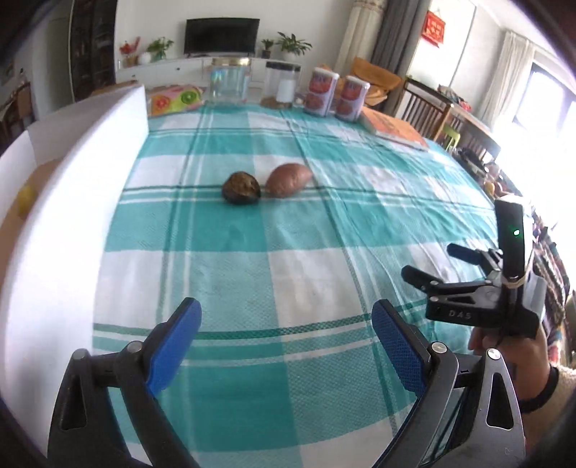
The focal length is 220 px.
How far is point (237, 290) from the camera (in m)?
0.183
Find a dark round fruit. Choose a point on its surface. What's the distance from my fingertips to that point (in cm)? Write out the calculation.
Where the fingertips would meet: at (284, 296), depth ≈ 13.1 cm
Dark round fruit: at (241, 188), depth ≈ 23.1 cm
Ahead = object depth - fingertip depth = 23.1 - 13.1 = 10.0 cm
Right of the fingertips ≈ -4.6 cm
Down from the fingertips ≈ -8.8 cm
Distance = √(ahead² + right² + down²) = √(10.0² + (-4.6)² + (-8.8)²) = 14.1 cm
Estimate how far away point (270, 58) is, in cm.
203.0
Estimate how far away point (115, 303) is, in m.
0.146
